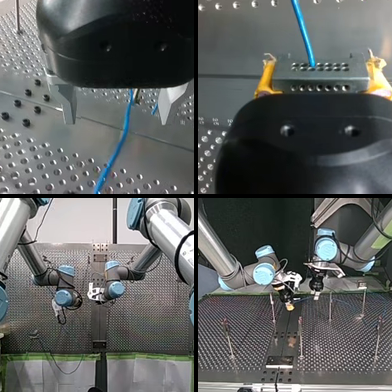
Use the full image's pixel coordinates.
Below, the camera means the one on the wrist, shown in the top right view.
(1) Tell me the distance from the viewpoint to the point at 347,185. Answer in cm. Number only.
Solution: 7
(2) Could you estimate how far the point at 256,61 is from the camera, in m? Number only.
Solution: 0.26
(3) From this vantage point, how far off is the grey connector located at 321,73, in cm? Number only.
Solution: 12
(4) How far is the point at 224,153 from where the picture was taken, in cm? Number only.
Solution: 8
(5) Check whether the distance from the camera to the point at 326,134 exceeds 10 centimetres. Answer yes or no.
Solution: No
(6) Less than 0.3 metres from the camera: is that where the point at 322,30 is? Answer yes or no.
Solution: Yes
